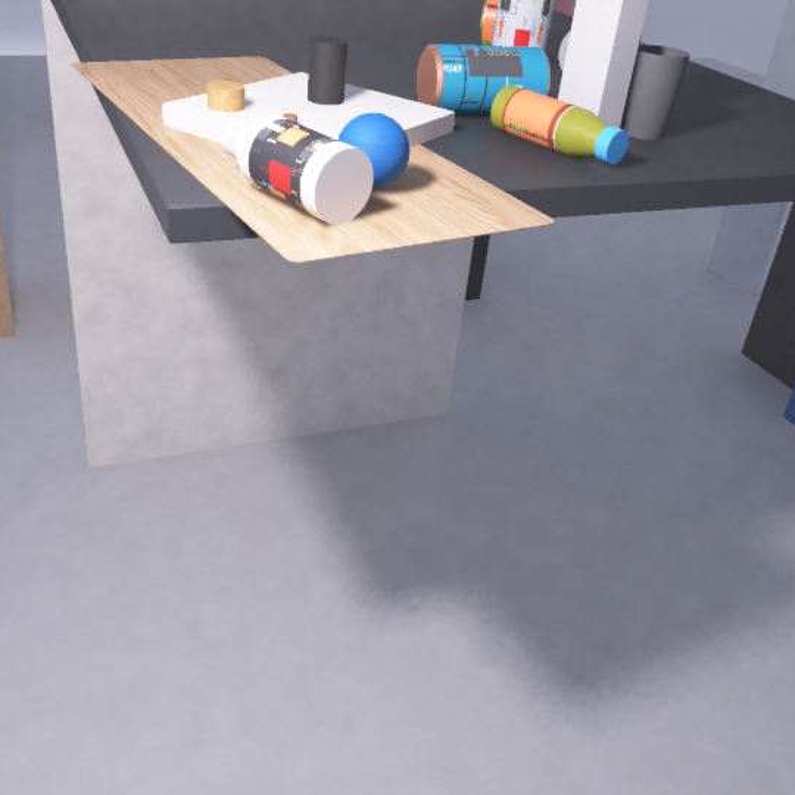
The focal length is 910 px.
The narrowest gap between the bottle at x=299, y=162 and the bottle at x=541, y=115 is 247mm.
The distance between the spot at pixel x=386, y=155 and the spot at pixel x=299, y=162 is 83mm.
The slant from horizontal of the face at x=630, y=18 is 90 deg.
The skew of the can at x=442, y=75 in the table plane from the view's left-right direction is 18 deg.
